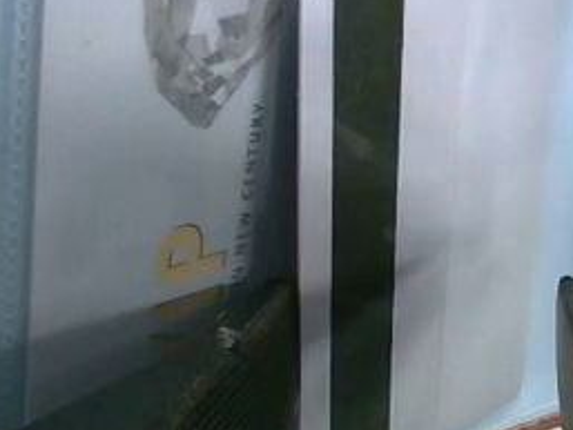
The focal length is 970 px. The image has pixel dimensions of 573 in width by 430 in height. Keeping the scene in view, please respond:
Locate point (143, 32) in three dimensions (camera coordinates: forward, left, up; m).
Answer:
(0.116, 0.016, 0.021)

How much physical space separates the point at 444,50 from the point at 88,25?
55 millimetres

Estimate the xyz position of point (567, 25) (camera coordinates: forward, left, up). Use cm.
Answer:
(15.8, -4.8, 3.2)

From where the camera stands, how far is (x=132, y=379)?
105 mm

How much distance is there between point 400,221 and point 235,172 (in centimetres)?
3.0

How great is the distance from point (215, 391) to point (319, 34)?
0.168 feet

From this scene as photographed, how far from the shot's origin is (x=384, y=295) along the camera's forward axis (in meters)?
0.154

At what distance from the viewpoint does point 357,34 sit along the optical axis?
0.434ft

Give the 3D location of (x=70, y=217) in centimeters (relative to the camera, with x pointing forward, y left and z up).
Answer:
(11.9, 2.4, 0.0)

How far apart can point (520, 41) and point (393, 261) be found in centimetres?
4.1

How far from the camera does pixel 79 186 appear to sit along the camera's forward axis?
0.119m

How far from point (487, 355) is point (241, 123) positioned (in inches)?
2.86

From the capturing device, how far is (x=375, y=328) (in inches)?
6.08

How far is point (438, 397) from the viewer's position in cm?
17.0

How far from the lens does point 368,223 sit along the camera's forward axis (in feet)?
0.479

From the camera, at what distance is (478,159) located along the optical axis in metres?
0.156

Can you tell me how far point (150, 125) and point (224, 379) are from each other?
0.034 meters

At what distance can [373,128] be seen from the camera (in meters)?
0.140
